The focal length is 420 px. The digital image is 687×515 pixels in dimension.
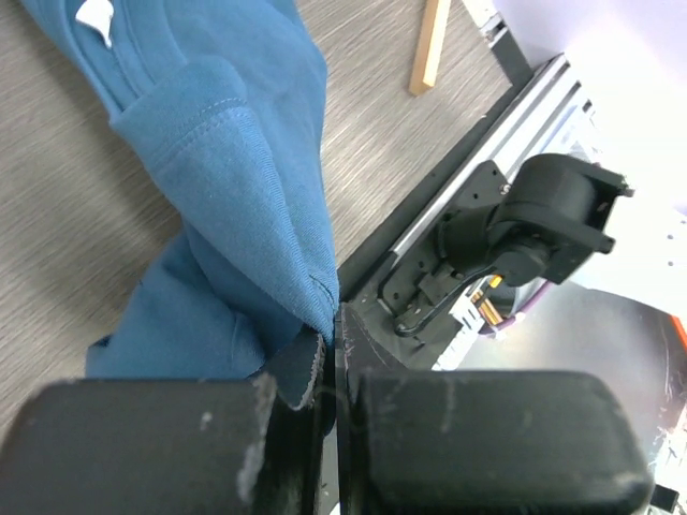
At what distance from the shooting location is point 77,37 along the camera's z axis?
244mm

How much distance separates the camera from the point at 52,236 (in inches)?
10.15

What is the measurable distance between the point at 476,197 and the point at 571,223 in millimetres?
163

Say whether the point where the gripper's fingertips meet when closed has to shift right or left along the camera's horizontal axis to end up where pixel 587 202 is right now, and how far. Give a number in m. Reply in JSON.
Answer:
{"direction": "right", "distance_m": 0.169}

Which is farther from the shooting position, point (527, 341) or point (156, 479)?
point (527, 341)

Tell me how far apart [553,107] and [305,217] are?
0.47 metres

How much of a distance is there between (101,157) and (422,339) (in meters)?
0.29

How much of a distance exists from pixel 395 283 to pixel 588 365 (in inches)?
12.17

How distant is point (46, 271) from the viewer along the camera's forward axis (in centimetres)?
25.5

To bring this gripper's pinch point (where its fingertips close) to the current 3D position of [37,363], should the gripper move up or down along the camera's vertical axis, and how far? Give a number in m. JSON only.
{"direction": "down", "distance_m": 0.044}

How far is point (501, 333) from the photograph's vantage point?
435 mm

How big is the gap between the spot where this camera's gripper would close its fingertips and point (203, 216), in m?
0.06

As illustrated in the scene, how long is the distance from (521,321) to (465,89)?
0.836 ft

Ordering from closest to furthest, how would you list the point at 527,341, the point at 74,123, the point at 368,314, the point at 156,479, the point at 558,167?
the point at 156,479
the point at 74,123
the point at 558,167
the point at 368,314
the point at 527,341

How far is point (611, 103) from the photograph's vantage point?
537mm

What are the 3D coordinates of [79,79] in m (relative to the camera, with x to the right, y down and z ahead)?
(-0.172, -0.117, 0.271)

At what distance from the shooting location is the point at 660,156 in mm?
543

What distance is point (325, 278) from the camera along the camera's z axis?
151 mm

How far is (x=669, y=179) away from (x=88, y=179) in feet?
2.19

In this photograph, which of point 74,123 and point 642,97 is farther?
point 642,97

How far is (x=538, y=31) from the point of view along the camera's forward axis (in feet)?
1.72

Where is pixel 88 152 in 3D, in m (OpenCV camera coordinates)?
(-0.166, -0.069, 0.271)

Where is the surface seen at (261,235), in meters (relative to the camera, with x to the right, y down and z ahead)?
(-0.028, -0.008, 0.145)

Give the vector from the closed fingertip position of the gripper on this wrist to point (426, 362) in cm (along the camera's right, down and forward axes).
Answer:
(7.9, 7.6, 23.8)

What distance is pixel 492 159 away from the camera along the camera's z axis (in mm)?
456

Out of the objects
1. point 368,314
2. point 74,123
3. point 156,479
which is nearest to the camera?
point 156,479

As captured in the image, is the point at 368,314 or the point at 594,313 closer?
the point at 368,314
